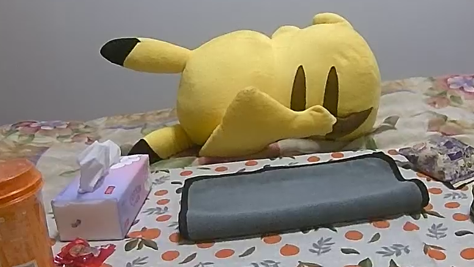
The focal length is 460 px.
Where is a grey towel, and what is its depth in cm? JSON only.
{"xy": [297, 196], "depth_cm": 58.3}
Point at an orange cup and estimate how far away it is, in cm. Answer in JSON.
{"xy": [14, 229], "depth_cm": 38.4}
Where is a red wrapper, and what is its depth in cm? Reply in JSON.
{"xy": [83, 255], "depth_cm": 48.3}
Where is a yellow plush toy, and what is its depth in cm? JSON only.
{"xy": [278, 92], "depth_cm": 80.6}
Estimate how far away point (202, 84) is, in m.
0.789
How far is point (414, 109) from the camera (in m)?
1.022
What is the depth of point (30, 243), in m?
0.400
